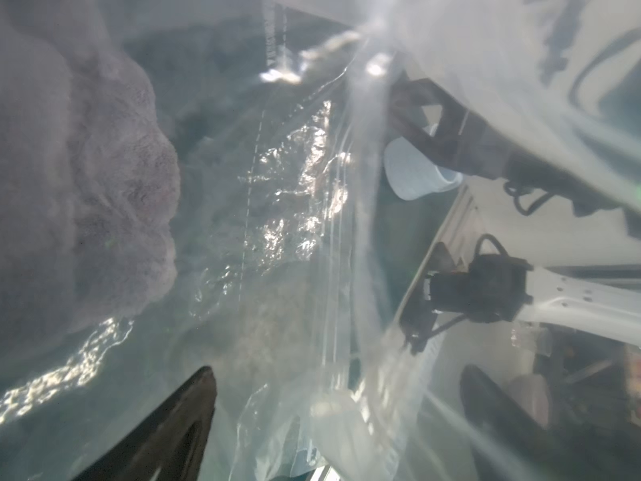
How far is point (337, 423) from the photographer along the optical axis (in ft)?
1.059

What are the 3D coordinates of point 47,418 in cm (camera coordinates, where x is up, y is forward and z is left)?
(-10.6, 18.6, 17.3)

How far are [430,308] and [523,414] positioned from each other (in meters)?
0.327

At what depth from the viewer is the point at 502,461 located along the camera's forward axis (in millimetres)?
78

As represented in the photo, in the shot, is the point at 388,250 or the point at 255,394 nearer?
the point at 255,394

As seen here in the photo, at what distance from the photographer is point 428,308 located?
466 mm

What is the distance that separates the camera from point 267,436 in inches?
10.63

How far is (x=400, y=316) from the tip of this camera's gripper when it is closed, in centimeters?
35.0

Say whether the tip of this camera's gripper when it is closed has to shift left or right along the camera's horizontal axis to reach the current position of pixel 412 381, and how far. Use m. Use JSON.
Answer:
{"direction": "right", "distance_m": 0.139}

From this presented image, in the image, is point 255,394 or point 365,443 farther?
point 365,443

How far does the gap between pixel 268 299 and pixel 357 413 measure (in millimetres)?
188

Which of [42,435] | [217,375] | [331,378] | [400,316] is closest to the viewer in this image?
[42,435]

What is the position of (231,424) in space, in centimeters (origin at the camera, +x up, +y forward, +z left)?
(-15.5, 25.2, 7.9)

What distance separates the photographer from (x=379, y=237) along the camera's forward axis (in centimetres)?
41.0

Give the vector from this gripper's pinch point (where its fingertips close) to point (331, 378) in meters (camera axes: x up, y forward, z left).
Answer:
(-0.105, 0.229, -0.007)

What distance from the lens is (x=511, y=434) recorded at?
0.221ft

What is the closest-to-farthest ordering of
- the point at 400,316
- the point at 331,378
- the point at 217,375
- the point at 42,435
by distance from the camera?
the point at 42,435 → the point at 217,375 → the point at 331,378 → the point at 400,316

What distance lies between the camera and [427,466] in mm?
415

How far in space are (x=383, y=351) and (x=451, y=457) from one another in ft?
0.829

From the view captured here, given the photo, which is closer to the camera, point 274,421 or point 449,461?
point 274,421

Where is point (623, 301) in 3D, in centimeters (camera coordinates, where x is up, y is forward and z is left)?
(-7.0, 30.6, -37.6)

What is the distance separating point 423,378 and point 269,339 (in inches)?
11.60

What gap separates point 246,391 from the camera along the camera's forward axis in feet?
0.864

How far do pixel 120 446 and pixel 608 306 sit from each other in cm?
47.5

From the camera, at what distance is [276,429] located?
276mm

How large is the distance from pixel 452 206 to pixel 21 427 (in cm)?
64.4

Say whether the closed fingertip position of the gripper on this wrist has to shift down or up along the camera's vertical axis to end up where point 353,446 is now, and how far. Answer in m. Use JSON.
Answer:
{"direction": "down", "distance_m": 0.189}
